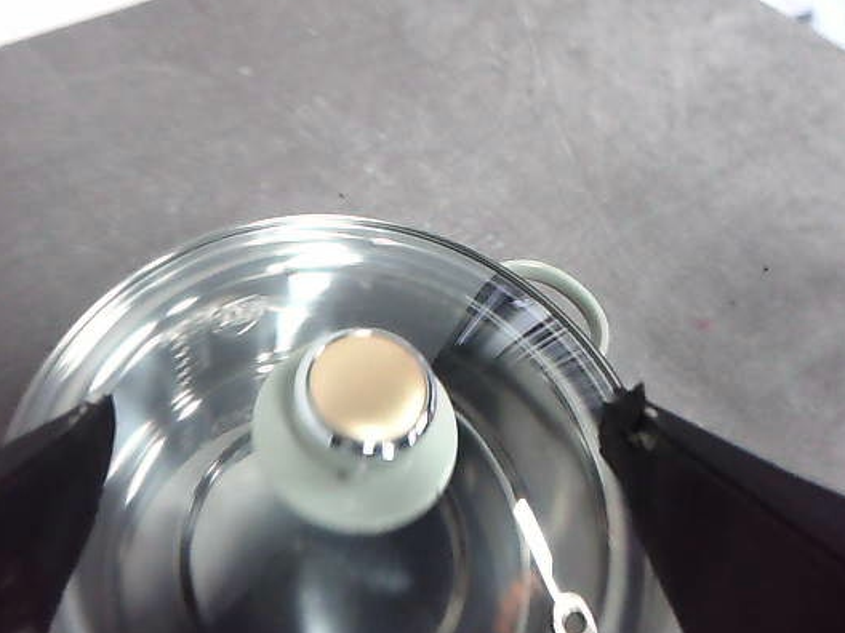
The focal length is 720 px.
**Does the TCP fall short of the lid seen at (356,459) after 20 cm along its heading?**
no

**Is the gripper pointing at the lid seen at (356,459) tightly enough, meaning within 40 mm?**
no

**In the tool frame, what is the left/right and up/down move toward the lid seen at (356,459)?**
left by 0.2 cm; down by 6.6 cm

